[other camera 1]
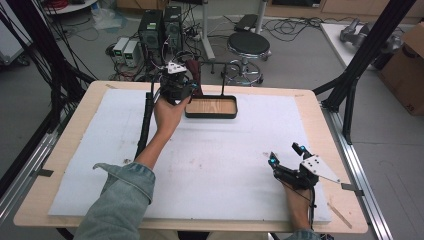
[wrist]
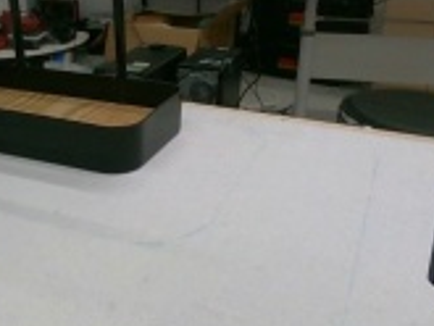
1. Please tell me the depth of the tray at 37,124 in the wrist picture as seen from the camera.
Around 33.5 centimetres
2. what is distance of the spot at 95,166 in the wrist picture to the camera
Around 33.4 centimetres
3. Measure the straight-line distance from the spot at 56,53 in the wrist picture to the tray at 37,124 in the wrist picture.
Around 274.5 centimetres
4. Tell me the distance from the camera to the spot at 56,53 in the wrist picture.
Around 292.2 centimetres
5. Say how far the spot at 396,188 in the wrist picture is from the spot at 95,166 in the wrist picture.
Around 17.2 centimetres
